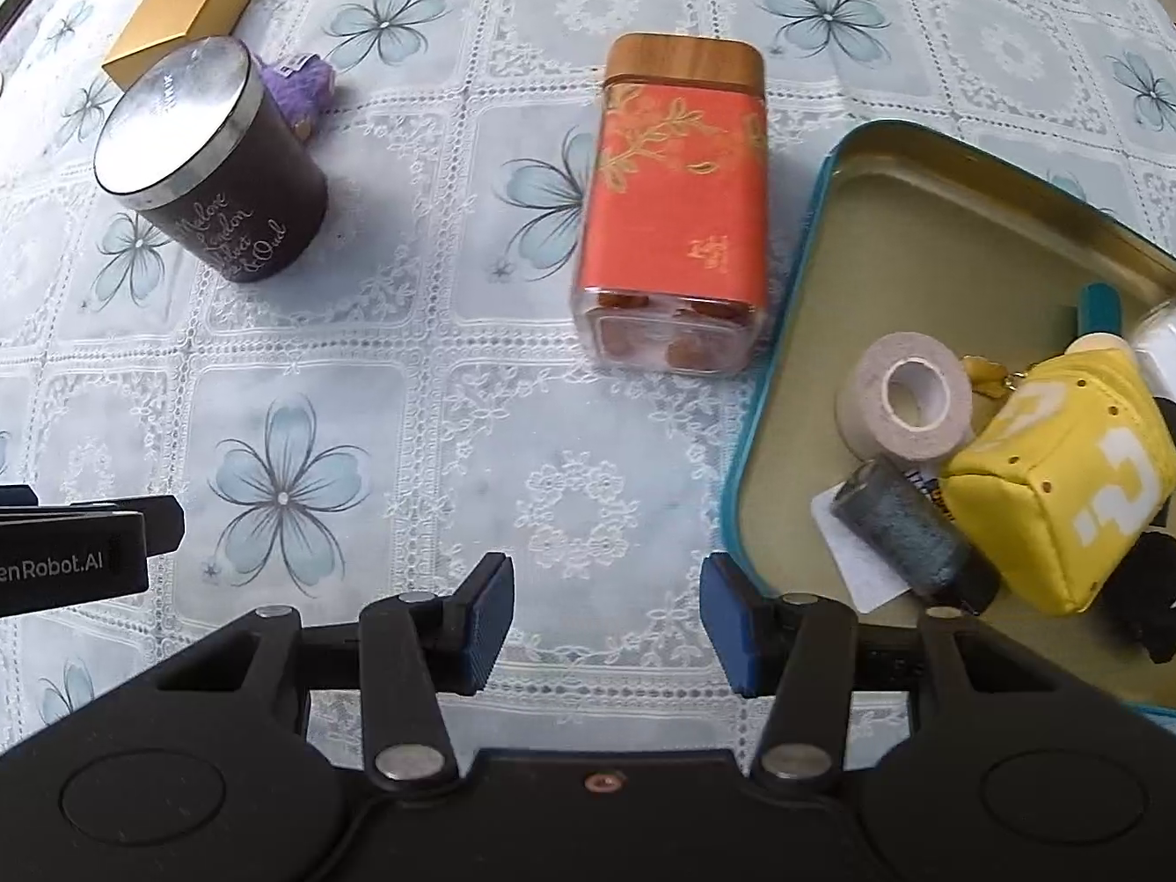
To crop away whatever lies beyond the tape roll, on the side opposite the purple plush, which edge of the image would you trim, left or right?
right
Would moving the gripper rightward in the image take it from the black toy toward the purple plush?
no
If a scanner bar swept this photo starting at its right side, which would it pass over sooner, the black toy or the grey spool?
the black toy
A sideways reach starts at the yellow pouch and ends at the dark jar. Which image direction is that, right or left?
left
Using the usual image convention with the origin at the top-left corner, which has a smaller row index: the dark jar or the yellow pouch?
the dark jar
